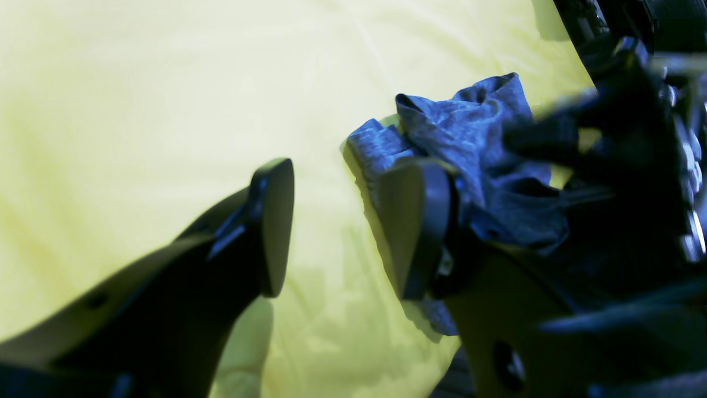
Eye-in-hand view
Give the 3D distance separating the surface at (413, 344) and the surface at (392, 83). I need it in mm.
The distance is about 228 millimetres.
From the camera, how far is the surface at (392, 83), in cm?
Roughly 30.6 centimetres.
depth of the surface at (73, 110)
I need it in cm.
Maybe 16.3 centimetres.
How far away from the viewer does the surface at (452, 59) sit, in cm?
Roughly 37.8 centimetres from the viewpoint.
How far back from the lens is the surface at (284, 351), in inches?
Close to 7.6 inches.
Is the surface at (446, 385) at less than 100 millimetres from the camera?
No
